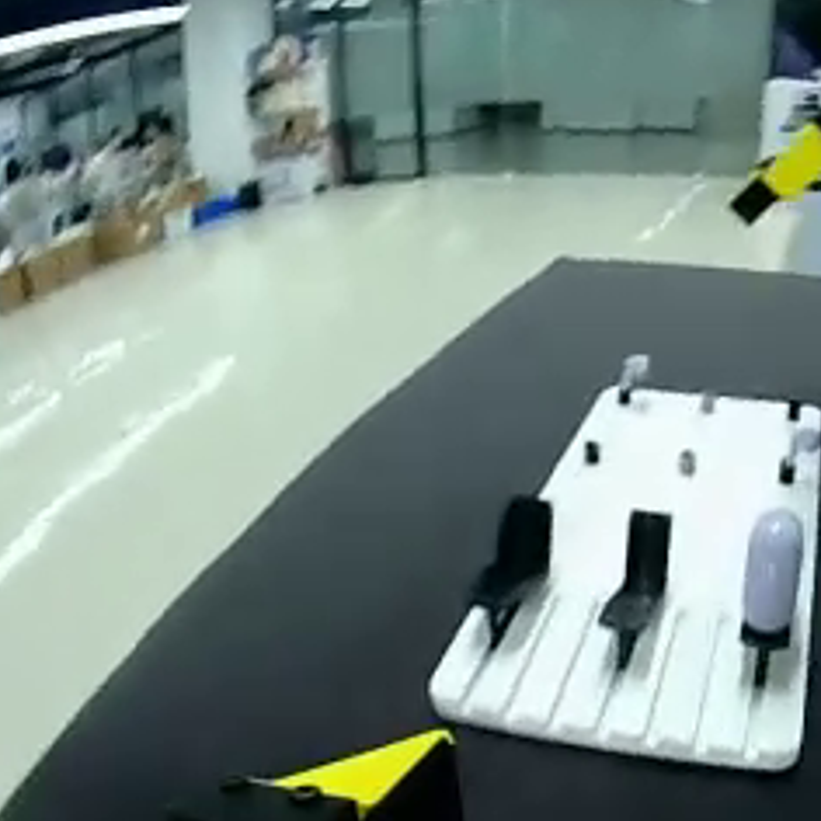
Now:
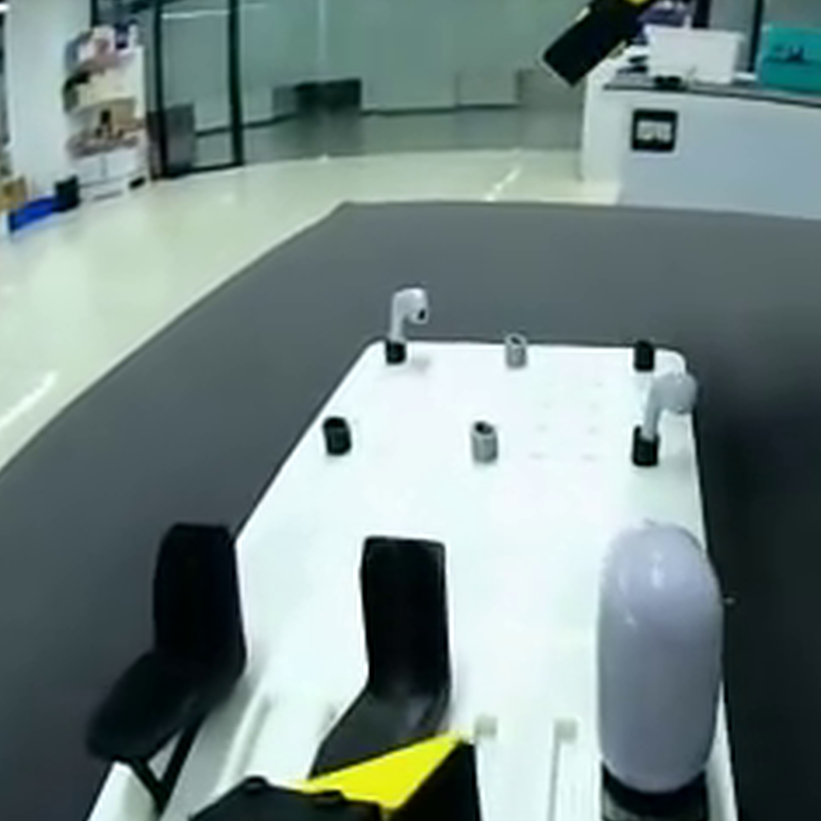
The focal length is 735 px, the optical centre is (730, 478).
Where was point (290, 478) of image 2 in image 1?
[561, 475]
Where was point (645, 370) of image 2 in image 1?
[793, 420]
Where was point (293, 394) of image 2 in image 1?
[547, 417]
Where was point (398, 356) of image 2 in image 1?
[626, 399]
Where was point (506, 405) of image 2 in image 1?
[702, 439]
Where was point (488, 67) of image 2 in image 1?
[667, 93]
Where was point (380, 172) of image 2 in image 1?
[563, 193]
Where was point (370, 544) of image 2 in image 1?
[634, 513]
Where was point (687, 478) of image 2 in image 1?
[811, 492]
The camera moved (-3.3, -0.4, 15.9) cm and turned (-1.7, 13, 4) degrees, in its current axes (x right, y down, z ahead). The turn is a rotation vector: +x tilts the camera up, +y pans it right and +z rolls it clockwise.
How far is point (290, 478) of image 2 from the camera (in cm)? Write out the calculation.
In image 1: (561, 475)
Lens distortion: too large to triangulate
Estimated depth ≈ 23.6 cm
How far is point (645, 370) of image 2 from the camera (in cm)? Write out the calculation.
In image 1: (793, 420)
Lens distortion: small
Corrected for the turn = (793, 420) rotated by (1.7, -13, -4) degrees = (620, 399)
Shift in y = 399 - 370 = 29 px
Pixels from centre = 399 - 478 = -79 px
Depth = (focal length * move down - pixels from centre * move ahead) / shift = (735 * (-0.4) - (-79) * 15.9) / 29 = (-294 - (-1256.1)) / 29 = 962.1 / 29 = 33.2 cm
